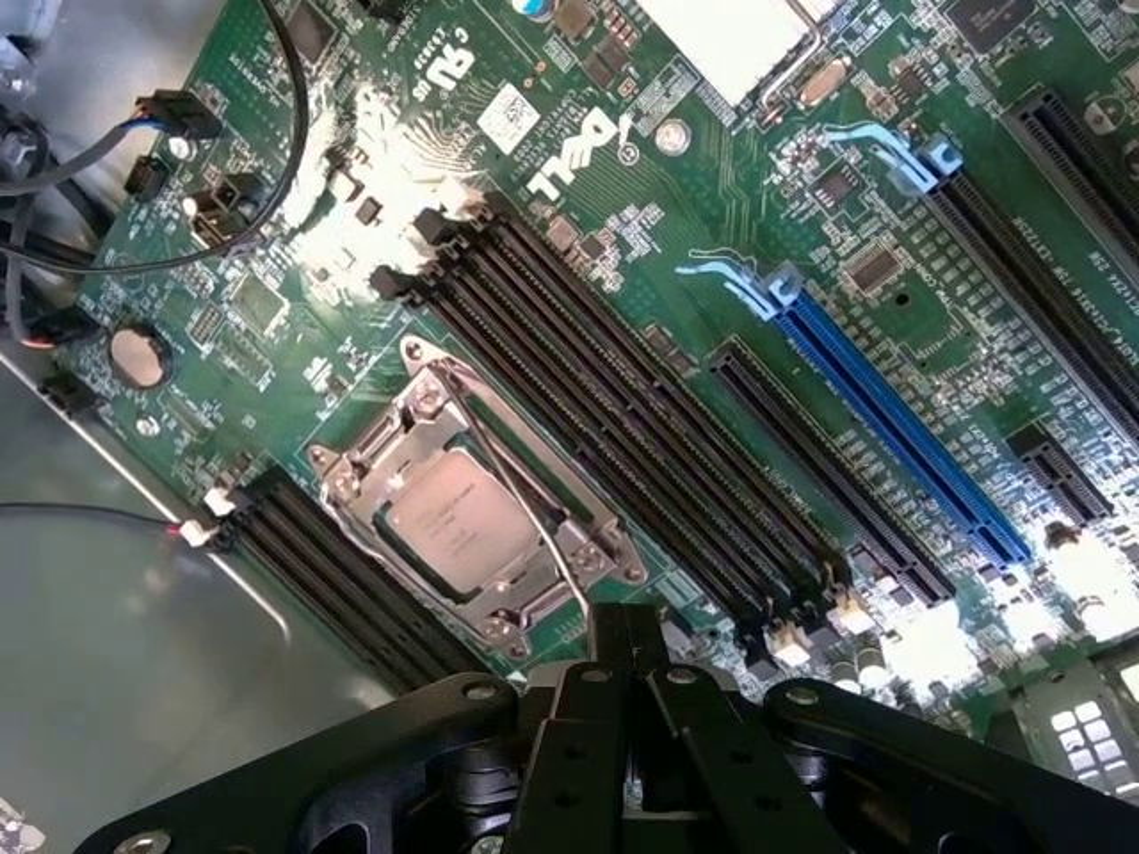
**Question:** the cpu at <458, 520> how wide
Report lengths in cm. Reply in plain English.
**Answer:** Roughly 4.0 centimetres.

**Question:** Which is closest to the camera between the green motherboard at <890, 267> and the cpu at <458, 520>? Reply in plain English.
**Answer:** The green motherboard, it seems.

